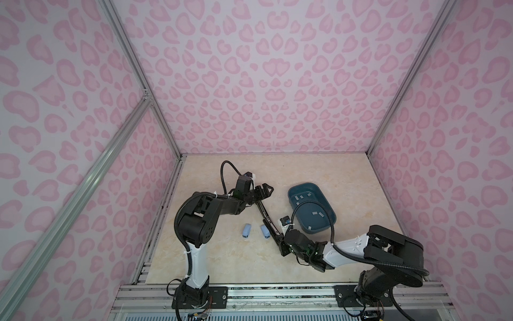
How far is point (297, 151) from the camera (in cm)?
126.4
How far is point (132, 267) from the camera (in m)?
0.859
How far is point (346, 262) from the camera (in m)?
0.580
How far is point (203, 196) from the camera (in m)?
0.601
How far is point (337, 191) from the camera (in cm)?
105.7
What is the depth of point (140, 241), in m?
0.927
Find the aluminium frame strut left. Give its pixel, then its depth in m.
(66, 201), 0.567 m
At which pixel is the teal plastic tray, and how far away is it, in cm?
(311, 216), 96.0 cm
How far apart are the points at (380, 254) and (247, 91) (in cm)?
84.7
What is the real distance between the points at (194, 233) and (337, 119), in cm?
92.2
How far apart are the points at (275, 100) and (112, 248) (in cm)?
93.3
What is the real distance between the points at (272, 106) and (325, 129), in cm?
33.9
